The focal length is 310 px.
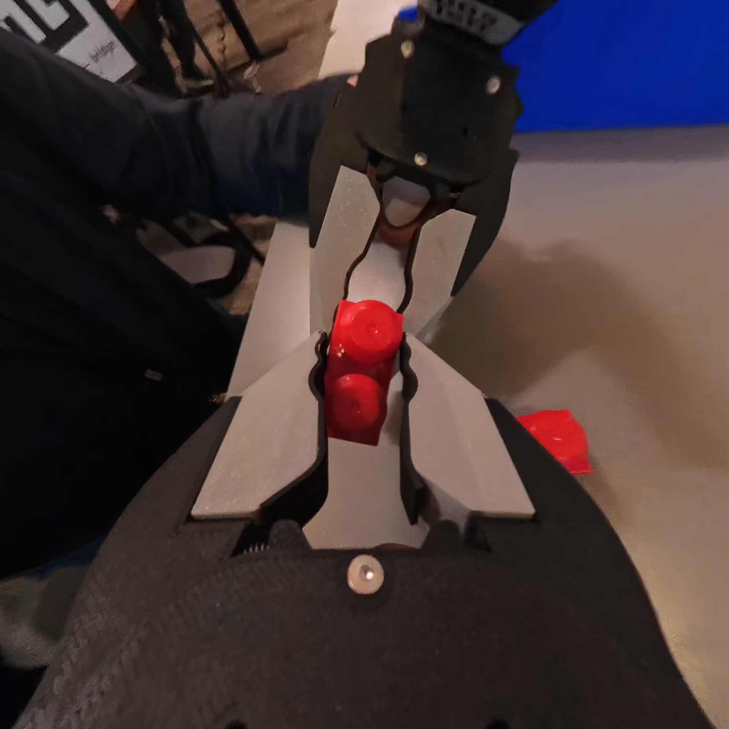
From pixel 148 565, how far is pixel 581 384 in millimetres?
221

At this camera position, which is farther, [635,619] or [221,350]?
[221,350]

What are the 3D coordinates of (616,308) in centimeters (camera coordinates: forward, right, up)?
(19.9, 16.4, 3.6)

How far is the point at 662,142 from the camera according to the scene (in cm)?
22.8

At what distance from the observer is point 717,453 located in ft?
0.52

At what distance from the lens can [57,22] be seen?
20.25 inches

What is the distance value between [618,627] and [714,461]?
179 mm

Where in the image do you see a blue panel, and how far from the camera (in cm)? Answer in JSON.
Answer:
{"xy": [631, 71], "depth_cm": 20.7}

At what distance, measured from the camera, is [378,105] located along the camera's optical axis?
5.40 inches

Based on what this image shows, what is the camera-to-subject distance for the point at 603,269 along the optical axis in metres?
0.21

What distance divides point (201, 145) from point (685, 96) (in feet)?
1.28

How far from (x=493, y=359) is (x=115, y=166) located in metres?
0.39

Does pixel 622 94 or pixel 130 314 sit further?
pixel 130 314

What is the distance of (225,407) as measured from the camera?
9.0 centimetres

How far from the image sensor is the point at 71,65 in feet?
0.89

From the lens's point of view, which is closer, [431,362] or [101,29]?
[431,362]

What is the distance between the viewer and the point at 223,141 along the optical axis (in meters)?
0.29

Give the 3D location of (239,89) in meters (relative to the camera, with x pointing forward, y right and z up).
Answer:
(1.842, -0.756, 1.654)
